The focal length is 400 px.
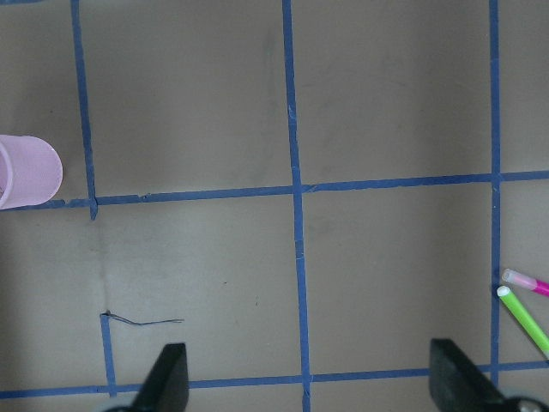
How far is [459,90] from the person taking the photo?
18.34 inches

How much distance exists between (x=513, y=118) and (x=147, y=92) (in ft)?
1.42

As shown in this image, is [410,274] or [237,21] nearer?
[237,21]

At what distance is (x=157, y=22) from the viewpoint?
45.8 centimetres

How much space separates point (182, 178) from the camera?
0.48 metres

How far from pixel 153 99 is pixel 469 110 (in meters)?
0.37

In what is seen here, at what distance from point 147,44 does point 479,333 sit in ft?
1.75

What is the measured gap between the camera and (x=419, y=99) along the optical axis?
1.532 feet

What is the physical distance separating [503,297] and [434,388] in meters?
0.41

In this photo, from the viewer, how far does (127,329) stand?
49.7 centimetres

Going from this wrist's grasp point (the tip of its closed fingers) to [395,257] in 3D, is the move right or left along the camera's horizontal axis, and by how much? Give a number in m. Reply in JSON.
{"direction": "right", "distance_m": 0.133}

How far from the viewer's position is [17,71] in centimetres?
46.3

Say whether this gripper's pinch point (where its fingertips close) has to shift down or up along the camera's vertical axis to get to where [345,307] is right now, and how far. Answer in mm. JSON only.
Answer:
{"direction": "down", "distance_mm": 68}

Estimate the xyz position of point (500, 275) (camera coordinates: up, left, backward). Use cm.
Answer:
(-8.5, -27.6, -48.9)

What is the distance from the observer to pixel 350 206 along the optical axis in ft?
1.58

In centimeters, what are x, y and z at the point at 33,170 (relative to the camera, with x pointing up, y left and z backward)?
(3.7, 25.3, -41.5)

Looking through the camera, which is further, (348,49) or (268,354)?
(268,354)

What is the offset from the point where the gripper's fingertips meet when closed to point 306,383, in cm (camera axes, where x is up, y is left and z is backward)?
(-16.6, -2.7, -34.5)

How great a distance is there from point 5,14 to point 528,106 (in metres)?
0.62

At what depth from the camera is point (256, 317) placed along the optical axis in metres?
0.50

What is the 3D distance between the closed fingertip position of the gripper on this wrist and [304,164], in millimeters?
333

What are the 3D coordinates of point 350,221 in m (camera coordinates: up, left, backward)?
(-0.019, -0.090, -0.482)

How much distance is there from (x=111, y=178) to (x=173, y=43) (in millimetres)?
174

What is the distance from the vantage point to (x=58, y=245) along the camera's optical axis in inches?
19.12
